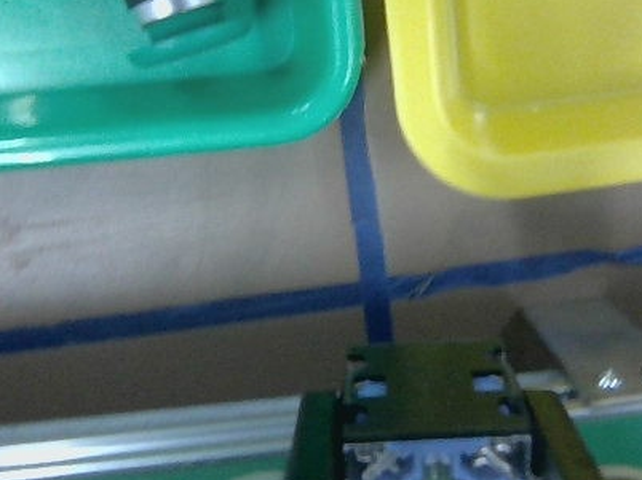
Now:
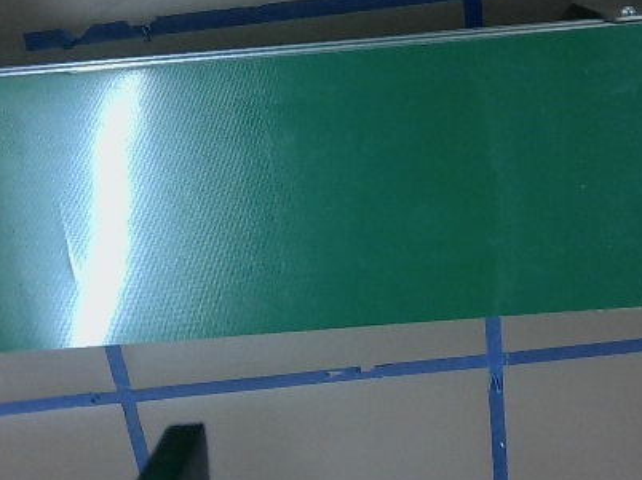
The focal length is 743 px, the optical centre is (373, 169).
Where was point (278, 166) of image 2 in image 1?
out of view
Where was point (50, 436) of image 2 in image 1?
out of view
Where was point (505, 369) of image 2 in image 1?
out of view
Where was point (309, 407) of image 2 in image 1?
out of view
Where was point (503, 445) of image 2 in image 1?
out of view
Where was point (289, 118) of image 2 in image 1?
out of view
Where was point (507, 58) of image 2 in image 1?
hidden
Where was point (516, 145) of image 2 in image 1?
out of view
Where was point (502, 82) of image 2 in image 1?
out of view
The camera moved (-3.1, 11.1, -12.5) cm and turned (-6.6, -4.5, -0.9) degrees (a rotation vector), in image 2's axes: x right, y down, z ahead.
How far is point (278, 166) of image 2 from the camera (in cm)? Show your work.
Match in image 1: out of view, so can't triangulate
Depth ≈ 36.1 cm
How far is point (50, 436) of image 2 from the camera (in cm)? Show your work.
Match in image 1: out of view, so can't triangulate
Depth ≈ 50.4 cm
